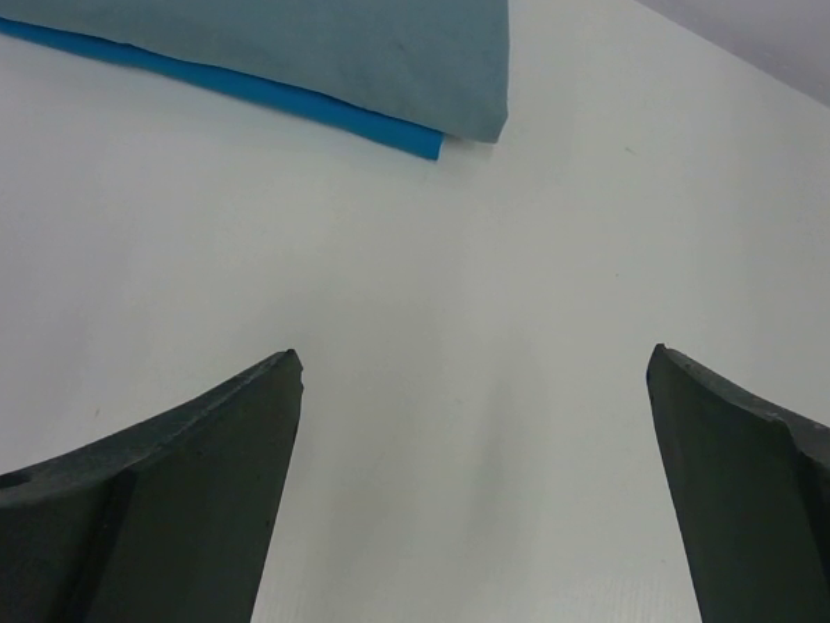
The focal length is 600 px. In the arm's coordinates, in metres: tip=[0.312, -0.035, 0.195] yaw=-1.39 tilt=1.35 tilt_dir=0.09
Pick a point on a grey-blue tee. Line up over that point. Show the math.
Grey-blue tee: at (274, 25)
Going straight down, the gripper lands at: (338, 474)
Gap right in the picture ≈ -0.069 m
Gap up in the picture ≈ 0.222 m
Picture right, in the arm's axes = (cos(yaw), sin(yaw)) = (cos(-1.39), sin(-1.39)) = (0.180, -0.984)
Picture up, in the arm's axes = (-sin(yaw), cos(yaw)) = (0.984, 0.180)
Move = gap right × picture right + gap up × picture up = -0.069 × (0.180, -0.984) + 0.222 × (0.984, 0.180) = (0.206, 0.108) m
New position = tip + move = (0.312, -0.035) + (0.206, 0.108) = (0.518, 0.073) m
Length of the move = √(0.206² + 0.108²) = 0.233 m
Already lined up (within 0.02 m)? 0.233 ≥ 0.02, so no
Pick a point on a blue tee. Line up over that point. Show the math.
Blue tee: at (288, 95)
Going straight down, the gripper lands at: (338, 474)
Gap right in the picture ≈ -0.056 m
Gap up in the picture ≈ 0.206 m
Picture right, in the arm's axes = (cos(yaw), sin(yaw)) = (cos(-1.39), sin(-1.39)) = (0.180, -0.984)
Picture up, in the arm's axes = (-sin(yaw), cos(yaw)) = (0.984, 0.180)
Move = gap right × picture right + gap up × picture up = -0.056 × (0.180, -0.984) + 0.206 × (0.984, 0.180) = (0.193, 0.092) m
New position = tip + move = (0.312, -0.035) + (0.193, 0.092) = (0.505, 0.057) m
Length of the move = √(0.193² + 0.092²) = 0.214 m
Already lined up (within 0.02 m)? 0.214 ≥ 0.02, so no
